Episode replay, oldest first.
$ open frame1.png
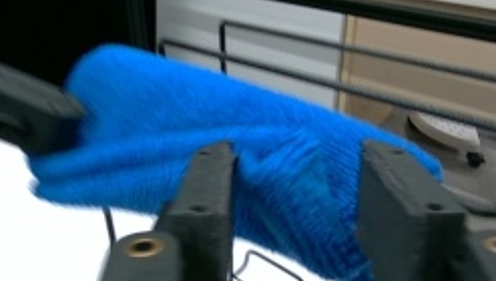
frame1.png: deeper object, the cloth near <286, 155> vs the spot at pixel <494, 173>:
The spot at pixel <494, 173>.
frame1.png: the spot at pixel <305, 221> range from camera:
4.5 inches.
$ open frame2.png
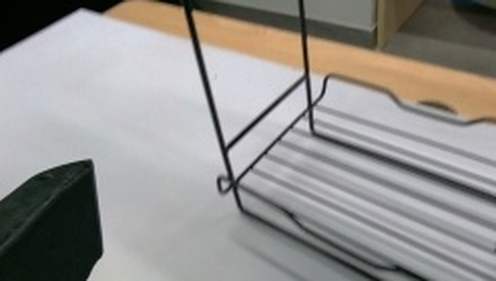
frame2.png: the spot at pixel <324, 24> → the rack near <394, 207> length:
60.7 inches.
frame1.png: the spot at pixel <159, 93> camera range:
6.5 inches.
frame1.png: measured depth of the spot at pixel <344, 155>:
4.8 inches.
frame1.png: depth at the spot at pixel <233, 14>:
67.4 inches.
